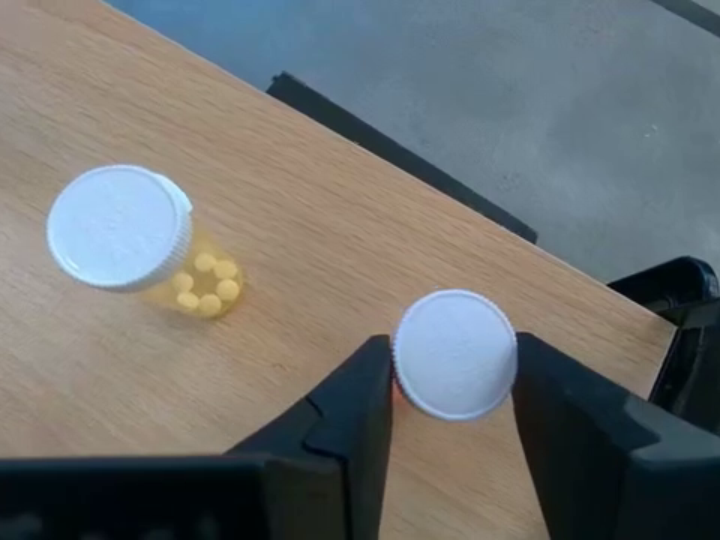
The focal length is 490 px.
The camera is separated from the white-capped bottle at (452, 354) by 9.5 cm.
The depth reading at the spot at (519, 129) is 123.5 cm.
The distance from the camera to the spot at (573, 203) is 118.3 cm.
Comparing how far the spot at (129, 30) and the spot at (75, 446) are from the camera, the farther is the spot at (129, 30).
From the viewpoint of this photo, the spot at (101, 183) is 10.5 cm away.
